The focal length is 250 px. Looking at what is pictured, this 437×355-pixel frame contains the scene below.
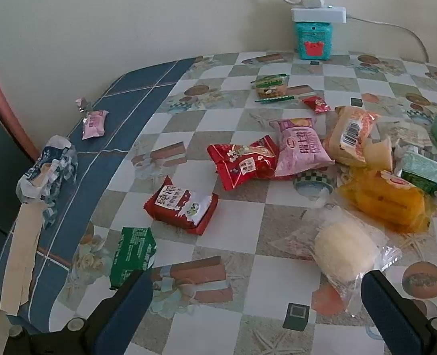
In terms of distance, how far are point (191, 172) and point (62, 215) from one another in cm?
24.4

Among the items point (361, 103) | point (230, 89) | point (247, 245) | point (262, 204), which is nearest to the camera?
point (247, 245)

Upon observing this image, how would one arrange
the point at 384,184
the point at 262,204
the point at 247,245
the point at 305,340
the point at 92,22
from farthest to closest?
the point at 92,22 → the point at 262,204 → the point at 247,245 → the point at 384,184 → the point at 305,340

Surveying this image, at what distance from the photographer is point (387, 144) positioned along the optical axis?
0.23 metres

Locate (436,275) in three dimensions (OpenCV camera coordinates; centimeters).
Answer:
(21.3, 9.3, 15.7)

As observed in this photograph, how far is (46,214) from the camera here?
34.0 centimetres

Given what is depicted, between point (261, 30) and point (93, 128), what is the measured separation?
44.3cm

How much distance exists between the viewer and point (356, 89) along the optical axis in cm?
37.2

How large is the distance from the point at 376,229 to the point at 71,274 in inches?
15.05

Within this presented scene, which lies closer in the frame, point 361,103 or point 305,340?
point 305,340

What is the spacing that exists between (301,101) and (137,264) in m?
0.34

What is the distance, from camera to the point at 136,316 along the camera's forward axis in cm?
8.5

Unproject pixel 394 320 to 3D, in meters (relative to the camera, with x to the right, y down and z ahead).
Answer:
(0.061, 0.050, 0.060)

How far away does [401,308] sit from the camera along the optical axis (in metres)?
0.06

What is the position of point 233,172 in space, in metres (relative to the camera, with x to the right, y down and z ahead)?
(0.017, -0.006, 0.272)

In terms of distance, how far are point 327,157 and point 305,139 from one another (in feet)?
0.11

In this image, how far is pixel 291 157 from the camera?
0.853ft

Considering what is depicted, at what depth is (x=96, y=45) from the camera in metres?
0.66

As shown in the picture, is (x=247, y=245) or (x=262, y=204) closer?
(x=247, y=245)

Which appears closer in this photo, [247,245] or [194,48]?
[247,245]

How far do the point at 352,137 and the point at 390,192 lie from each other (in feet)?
0.30

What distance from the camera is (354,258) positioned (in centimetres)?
17.1

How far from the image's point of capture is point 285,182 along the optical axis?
283mm
